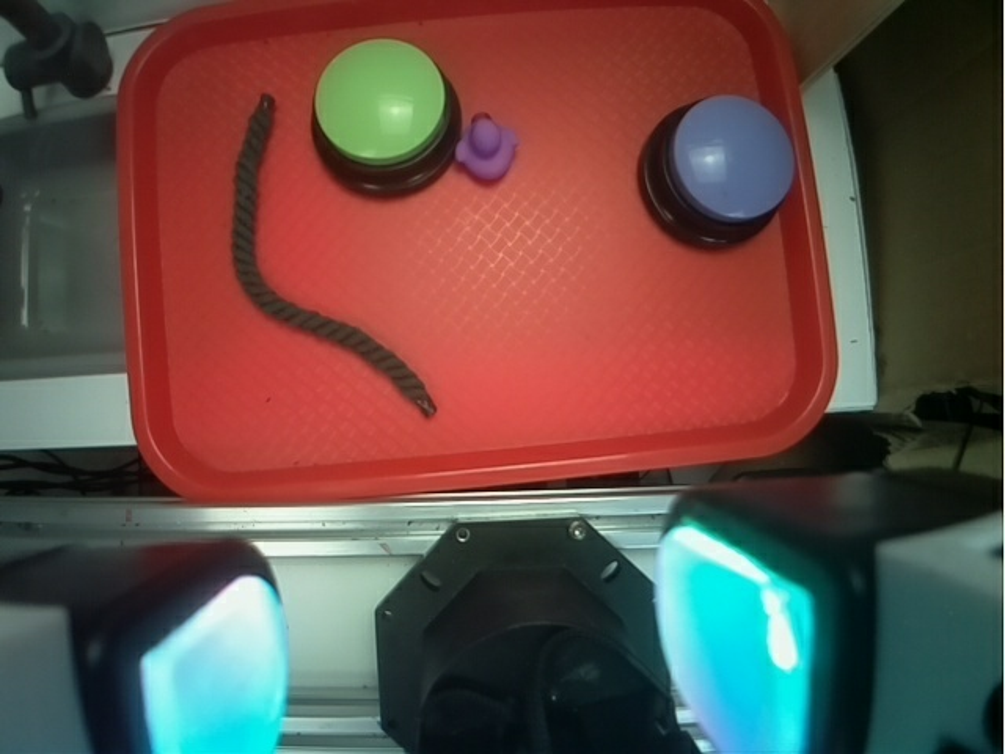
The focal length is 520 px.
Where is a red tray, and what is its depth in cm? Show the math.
Location: (628, 393)
Endpoints: (122, 261), (819, 215)
Span in the image = √((819 - 122)² + (261 - 215)²) = 699 px
True span ≈ 40.9 cm
Depth = focal length · true span / span in the image = 520 · 40.9 / 699 = 30.4 cm
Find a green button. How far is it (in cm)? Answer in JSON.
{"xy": [382, 104], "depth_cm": 26.4}
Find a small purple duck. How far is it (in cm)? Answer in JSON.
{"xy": [487, 146], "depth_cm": 27.7}
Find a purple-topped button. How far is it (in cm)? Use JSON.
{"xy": [719, 162], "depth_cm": 27.3}
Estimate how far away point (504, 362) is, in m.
0.299
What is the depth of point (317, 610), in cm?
28.8
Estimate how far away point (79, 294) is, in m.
0.300
